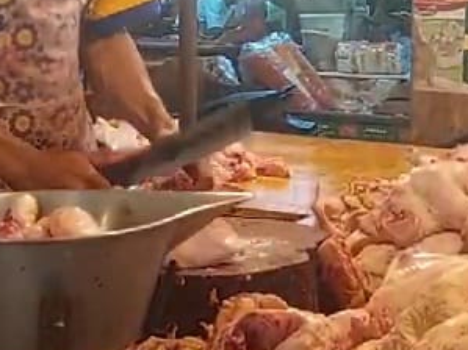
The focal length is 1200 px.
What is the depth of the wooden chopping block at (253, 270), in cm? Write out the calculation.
Edge pixels: (149, 307), (320, 273)
True size ≈ 33.8 cm
Apparent size = √((320 − 149)² + (307 − 273)²) = 174 px
Distance = focal length × true size / apparent size = 1200 × 33.8 / 174 = 233.1 cm
